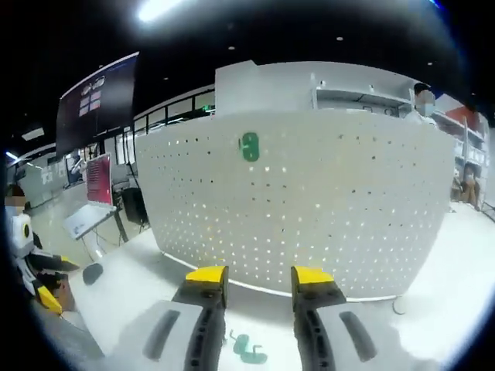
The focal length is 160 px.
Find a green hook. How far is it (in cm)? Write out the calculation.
Position in the image: (249, 146)
Edges: (248, 132), (249, 161)
Span in pixels = sqrt((249 - 248)**2 + (161 - 132)**2) = 29 px
Real span ~ 4.5 cm
Depth = focal length * real span / span in pixels = 160 * 4.5 / 29 = 24.8 cm
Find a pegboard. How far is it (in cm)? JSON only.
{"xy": [332, 201], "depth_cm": 22.1}
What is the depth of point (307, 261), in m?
0.265
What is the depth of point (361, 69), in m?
1.781
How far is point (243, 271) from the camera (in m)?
0.327
